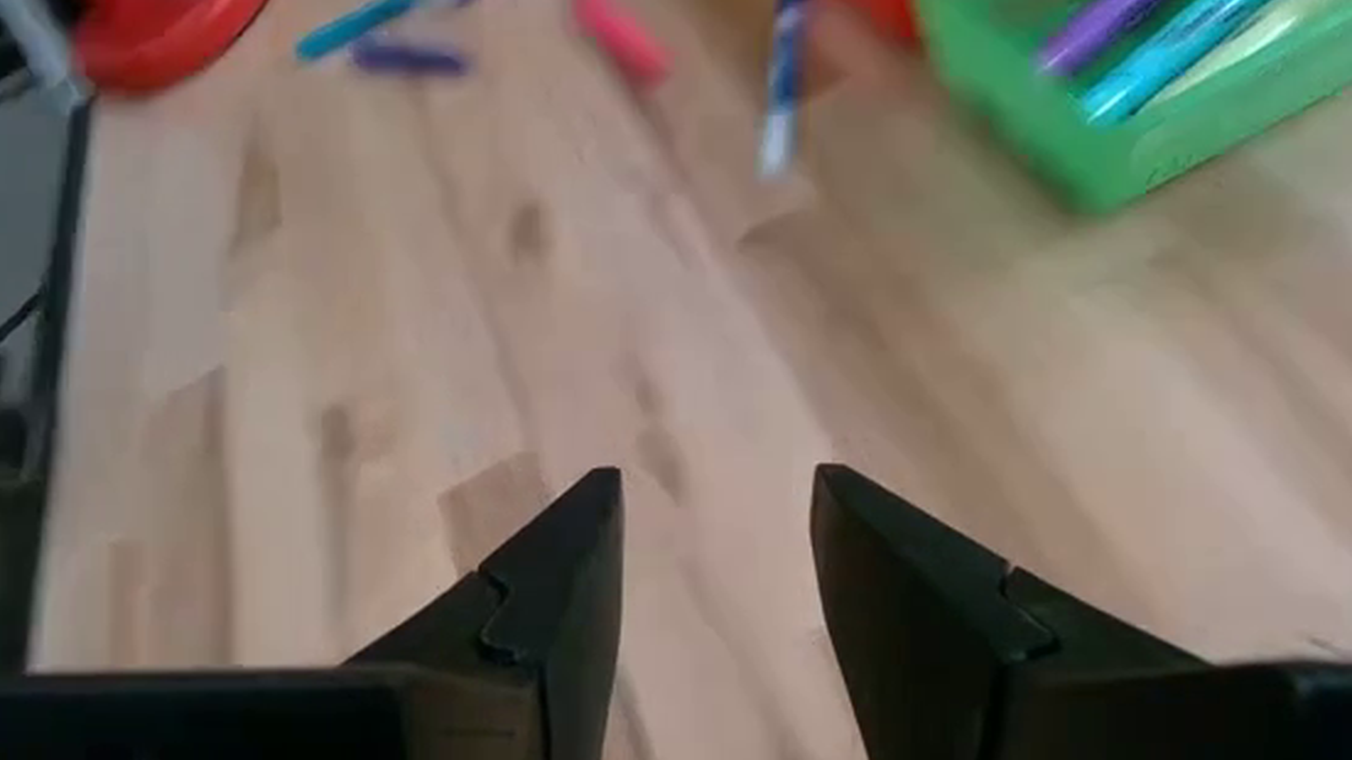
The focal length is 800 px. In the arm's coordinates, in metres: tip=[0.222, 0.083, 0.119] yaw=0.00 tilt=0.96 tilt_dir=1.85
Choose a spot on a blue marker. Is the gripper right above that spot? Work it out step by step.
Blue marker: at (1201, 40)
Spot straight below the gripper: (867, 668)
Error right in the picture ~ 0.137 m
Error up in the picture ~ 0.188 m
Picture right, in the arm's axes = (cos(yaw), sin(yaw)) = (cos(0.00), sin(0.00)) = (1.000, 0.000)
Picture up, in the arm's axes = (-sin(yaw), cos(yaw)) = (0.000, 1.000)
Move = error right * picture right + error up * picture up = 0.137 * (1.000, 0.000) + 0.188 * (0.000, 1.000) = (0.137, 0.188) m
Goal = tip + move = (0.222, 0.083) + (0.137, 0.188) = (0.359, 0.271) m
Length of the move = sqrt(0.137**2 + 0.188**2) = 0.233 m
Lined up (within 0.02 m)? 0.233 >= 0.02, so no
